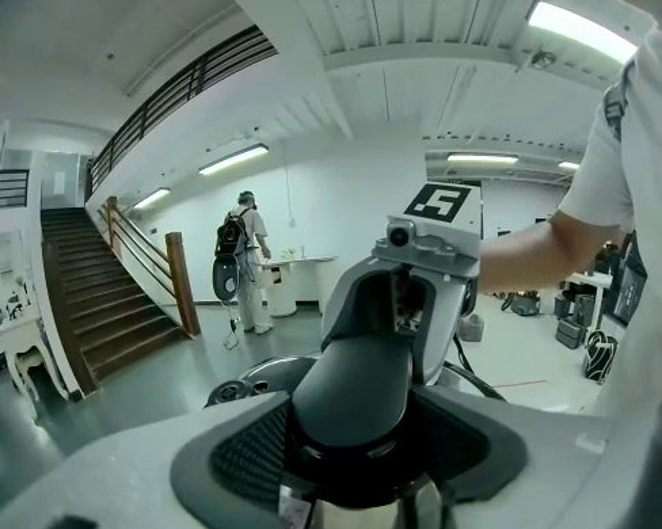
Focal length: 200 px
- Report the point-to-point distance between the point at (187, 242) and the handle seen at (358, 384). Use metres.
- I'd say 4.65 m.
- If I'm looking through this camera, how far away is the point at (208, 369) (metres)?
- Somewhere near 1.56 m.
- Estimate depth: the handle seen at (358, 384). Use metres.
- About 0.09 m.
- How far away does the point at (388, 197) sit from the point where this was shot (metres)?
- About 2.67 m from the camera.
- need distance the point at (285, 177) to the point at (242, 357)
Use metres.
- Estimated: 2.56 m.
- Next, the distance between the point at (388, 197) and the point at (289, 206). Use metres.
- My estimate is 1.44 m.
